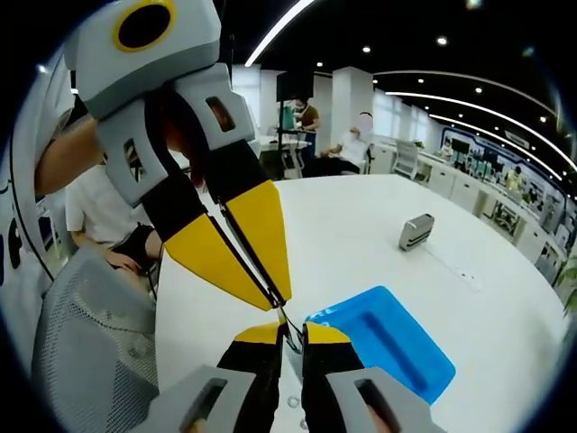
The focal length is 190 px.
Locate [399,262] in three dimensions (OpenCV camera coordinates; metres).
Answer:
(0.233, 0.074, 0.357)

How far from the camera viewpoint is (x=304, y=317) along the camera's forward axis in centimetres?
25.7

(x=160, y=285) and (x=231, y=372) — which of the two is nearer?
(x=231, y=372)

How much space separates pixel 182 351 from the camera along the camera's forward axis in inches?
7.36

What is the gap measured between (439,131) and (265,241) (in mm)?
7378

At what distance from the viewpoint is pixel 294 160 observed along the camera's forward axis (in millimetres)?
2176

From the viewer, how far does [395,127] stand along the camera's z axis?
161.51 inches

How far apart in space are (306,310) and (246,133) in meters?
0.26

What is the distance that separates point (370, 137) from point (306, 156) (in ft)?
2.86

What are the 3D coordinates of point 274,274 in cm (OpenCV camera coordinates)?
(-0.7, 1.9, 7.7)

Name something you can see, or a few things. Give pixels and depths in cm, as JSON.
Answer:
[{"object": "container", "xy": [388, 346], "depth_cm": 20.1}]

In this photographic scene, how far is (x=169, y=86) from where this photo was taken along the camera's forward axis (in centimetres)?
6.0

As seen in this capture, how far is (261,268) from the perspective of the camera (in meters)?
0.08

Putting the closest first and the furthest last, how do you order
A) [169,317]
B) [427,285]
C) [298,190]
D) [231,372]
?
[231,372] < [169,317] < [427,285] < [298,190]

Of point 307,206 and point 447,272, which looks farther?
point 307,206

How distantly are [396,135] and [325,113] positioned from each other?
2169 mm

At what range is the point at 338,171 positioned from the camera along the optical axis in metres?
2.09

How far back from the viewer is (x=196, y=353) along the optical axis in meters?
0.19
